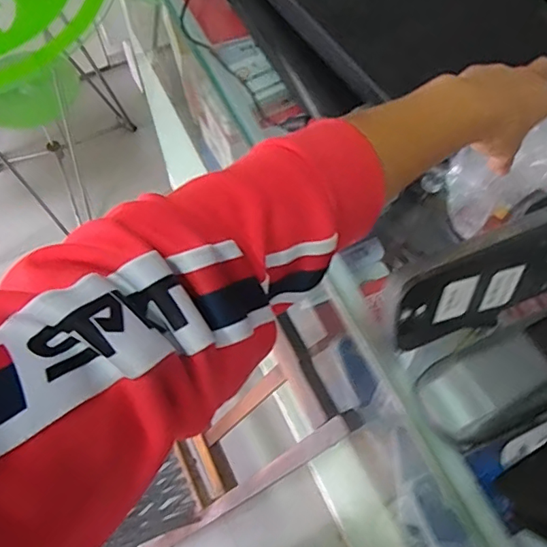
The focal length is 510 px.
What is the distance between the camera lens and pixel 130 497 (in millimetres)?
177

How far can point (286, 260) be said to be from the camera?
0.844 feet

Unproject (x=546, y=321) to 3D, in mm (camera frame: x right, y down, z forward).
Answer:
(224, 41, 436)

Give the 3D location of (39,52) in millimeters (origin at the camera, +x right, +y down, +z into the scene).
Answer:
(-464, -433, 993)

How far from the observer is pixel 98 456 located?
0.157 meters

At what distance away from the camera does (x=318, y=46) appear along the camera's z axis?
1.767 ft

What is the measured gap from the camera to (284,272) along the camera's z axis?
0.260 metres

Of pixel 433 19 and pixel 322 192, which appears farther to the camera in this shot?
pixel 433 19

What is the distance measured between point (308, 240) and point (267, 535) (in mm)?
1156

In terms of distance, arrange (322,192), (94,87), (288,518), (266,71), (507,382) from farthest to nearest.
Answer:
(94,87) → (288,518) → (266,71) → (507,382) → (322,192)

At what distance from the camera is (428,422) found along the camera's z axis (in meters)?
0.440

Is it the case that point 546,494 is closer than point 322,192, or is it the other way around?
point 322,192

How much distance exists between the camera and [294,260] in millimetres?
259

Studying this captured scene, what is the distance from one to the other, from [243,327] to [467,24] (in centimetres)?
51.3

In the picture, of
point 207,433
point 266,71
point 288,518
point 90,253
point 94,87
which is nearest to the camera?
point 90,253

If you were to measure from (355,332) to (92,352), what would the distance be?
37.7cm

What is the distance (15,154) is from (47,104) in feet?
0.904

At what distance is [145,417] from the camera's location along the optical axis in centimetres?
17.0

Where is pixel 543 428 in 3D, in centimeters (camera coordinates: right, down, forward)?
(22.5, 13.2, 43.8)

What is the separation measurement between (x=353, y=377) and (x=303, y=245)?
45.5 cm

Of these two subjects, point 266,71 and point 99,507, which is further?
point 266,71

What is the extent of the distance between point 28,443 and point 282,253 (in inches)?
5.83

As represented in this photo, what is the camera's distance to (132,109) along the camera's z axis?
1908 mm
